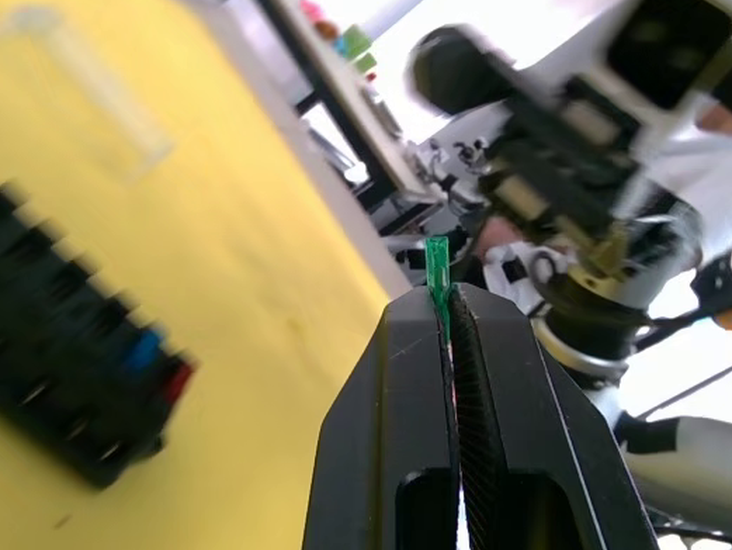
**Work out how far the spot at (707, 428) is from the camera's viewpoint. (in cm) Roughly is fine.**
Depth: 35 centimeters.

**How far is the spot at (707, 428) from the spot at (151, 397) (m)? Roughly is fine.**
It comes to 0.35 meters.

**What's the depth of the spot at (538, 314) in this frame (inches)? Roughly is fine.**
The depth is 15 inches.

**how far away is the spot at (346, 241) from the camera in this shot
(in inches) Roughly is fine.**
That's 24 inches.

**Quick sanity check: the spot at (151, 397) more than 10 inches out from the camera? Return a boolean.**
false

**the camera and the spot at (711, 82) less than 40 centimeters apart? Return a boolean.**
true

